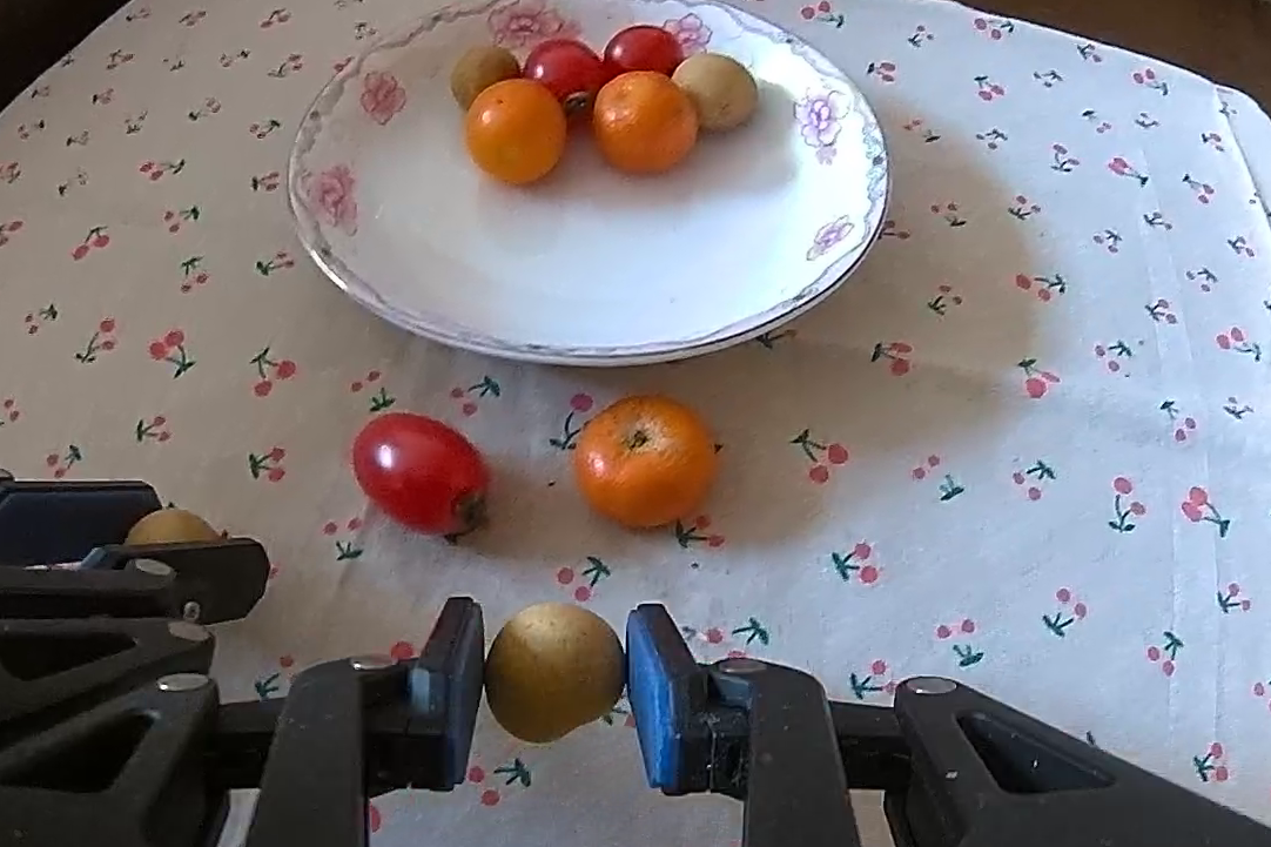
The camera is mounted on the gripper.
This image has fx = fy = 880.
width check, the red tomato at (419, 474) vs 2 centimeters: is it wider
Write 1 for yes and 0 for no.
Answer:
1
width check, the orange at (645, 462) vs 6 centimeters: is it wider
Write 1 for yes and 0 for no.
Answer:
0
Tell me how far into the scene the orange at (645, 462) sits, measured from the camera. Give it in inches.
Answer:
8.2 inches
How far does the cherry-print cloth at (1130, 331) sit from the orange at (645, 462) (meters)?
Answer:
0.179 meters
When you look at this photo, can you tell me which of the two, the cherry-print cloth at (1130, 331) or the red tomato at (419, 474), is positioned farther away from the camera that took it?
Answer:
the cherry-print cloth
